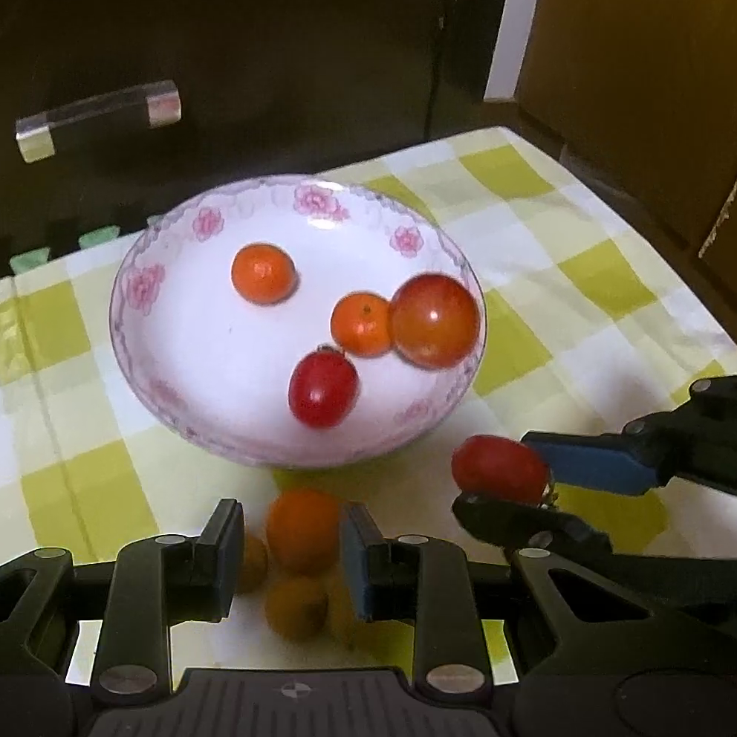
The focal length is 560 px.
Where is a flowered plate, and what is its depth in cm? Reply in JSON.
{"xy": [207, 359], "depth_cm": 26.7}
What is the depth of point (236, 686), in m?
0.060
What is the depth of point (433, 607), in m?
0.078
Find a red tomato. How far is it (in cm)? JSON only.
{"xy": [323, 389], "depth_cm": 23.5}
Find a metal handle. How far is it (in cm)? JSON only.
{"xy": [75, 124], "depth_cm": 24.7}
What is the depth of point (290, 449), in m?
0.233
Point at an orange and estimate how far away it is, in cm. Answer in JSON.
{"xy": [360, 332], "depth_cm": 25.8}
